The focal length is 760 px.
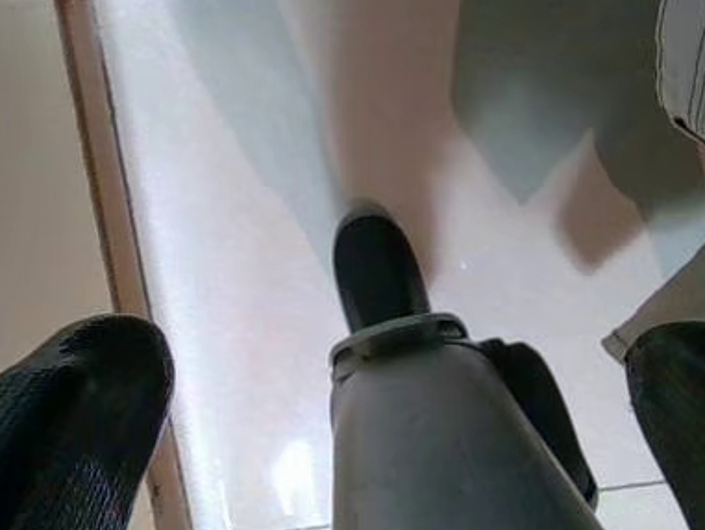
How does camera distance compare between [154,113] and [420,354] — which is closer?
[420,354]

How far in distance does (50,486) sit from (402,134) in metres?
0.567

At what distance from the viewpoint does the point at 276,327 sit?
648 millimetres

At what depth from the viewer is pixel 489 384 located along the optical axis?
0.726 feet

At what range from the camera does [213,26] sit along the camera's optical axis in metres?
0.610

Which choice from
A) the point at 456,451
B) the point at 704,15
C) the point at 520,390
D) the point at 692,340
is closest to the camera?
the point at 692,340

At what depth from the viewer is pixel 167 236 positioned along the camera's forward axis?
0.641m

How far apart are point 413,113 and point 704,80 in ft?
0.992

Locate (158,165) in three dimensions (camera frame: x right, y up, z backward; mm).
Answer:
(-162, 83, -631)

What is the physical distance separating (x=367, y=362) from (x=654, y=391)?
19.8cm

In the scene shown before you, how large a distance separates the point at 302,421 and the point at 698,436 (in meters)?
0.587

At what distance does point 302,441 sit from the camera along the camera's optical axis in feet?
2.168

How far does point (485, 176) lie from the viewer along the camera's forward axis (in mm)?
619

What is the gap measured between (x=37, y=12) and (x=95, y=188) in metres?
0.150

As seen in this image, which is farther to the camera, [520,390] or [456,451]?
[520,390]

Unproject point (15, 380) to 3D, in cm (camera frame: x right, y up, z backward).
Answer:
(-3.5, -1.2, -7.7)

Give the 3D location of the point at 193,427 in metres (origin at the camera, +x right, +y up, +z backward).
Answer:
(-0.140, -0.144, -0.666)

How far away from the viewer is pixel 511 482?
0.519 feet

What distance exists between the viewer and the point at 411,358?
25.9 centimetres

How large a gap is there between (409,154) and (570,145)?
5.11 inches

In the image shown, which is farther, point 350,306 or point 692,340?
point 350,306

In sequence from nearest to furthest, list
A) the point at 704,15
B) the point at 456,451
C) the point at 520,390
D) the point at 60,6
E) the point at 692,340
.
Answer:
the point at 692,340
the point at 456,451
the point at 520,390
the point at 704,15
the point at 60,6

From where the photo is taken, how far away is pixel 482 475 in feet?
0.529
